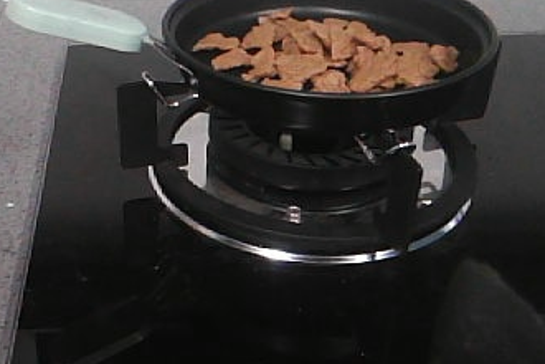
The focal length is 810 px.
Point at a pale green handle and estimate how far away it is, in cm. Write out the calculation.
Location: (70, 19)
Edges: (6, 5), (148, 36)
Size in the image = sqrt((148 - 6)^2 + (36 - 5)^2) = 145 px
Physical size ≈ 6.5 cm
Depth = focal length * physical size / size in the image = 810 * 6.5 / 145 = 36.3 cm
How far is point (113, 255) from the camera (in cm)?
39.6
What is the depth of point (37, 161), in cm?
47.2
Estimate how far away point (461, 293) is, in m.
0.100
